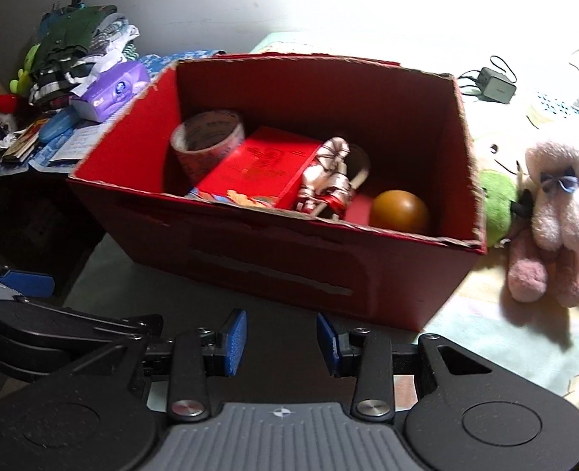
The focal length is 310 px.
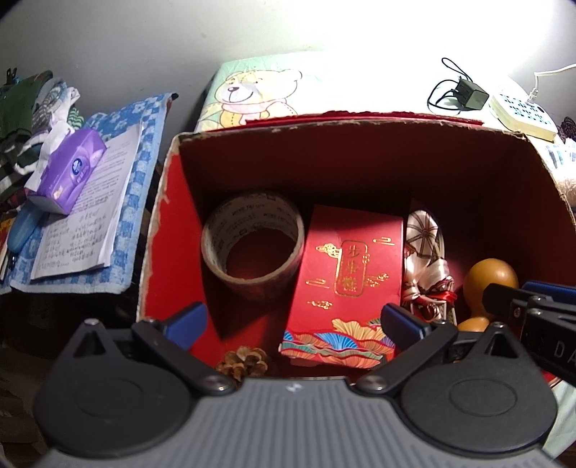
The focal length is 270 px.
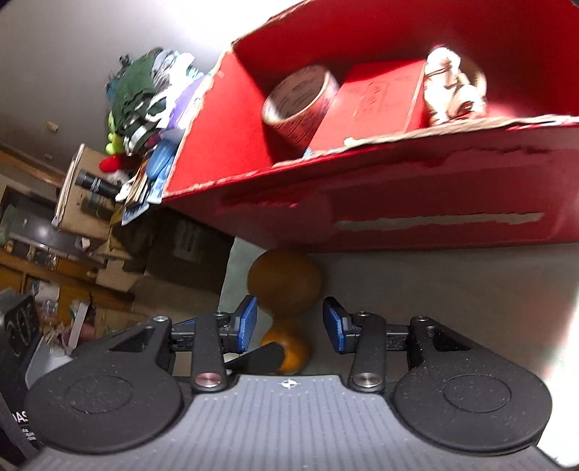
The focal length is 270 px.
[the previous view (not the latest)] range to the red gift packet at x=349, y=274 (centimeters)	19.9
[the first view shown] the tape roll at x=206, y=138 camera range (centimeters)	37.2
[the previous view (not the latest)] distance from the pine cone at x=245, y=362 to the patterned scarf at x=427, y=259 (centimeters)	16.3
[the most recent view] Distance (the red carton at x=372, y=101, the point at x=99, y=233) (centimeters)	114.8
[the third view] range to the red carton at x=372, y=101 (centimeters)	19.6
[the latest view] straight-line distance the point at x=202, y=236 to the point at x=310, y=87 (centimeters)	119.2
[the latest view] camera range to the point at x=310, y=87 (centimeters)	27.2
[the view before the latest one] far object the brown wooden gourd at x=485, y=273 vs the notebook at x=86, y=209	notebook
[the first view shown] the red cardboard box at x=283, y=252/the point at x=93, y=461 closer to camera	point at x=93, y=461
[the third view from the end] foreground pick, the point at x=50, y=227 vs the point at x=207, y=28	point at x=207, y=28
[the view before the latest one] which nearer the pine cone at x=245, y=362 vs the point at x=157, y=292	point at x=157, y=292
